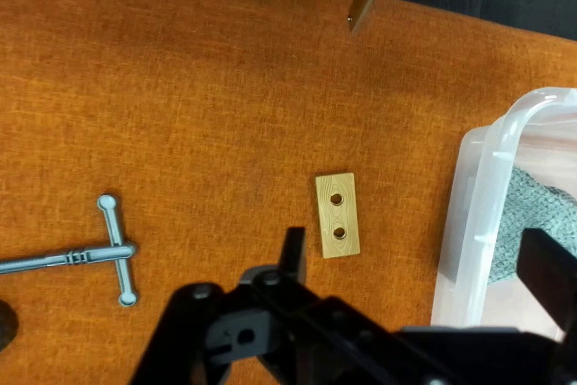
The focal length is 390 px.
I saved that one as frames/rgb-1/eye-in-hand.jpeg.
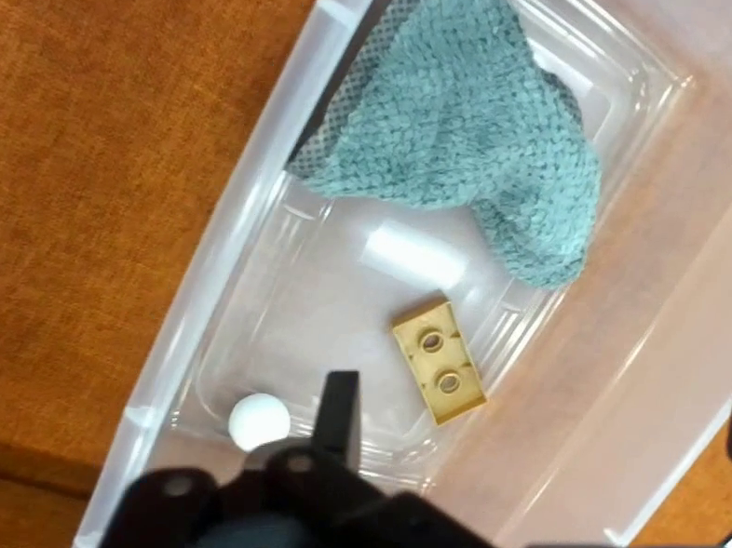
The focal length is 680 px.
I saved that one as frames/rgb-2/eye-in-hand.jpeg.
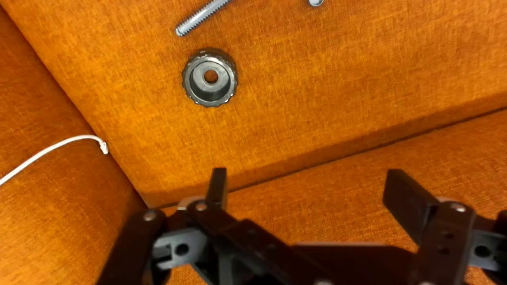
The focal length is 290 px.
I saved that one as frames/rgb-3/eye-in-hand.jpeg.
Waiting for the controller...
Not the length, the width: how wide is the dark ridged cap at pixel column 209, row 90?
2.3 inches
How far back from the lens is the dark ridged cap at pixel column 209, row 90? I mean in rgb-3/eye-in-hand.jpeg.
13.1 inches
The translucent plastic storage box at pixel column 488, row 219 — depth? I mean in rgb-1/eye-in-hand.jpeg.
11.8 inches
